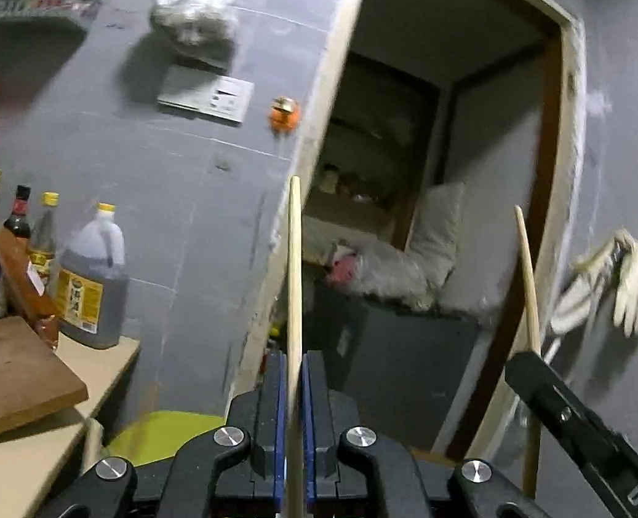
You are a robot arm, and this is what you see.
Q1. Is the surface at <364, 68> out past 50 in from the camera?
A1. yes

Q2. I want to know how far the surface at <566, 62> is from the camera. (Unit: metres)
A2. Looks like 0.891 m.

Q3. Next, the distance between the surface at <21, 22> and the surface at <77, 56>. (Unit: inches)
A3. About 6.6 in, straight-line.

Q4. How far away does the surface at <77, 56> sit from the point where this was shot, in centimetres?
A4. Somewhere near 58.4 cm.

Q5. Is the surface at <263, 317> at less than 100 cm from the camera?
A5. yes

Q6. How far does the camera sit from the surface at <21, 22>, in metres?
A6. The surface at <21, 22> sits about 0.475 m away.

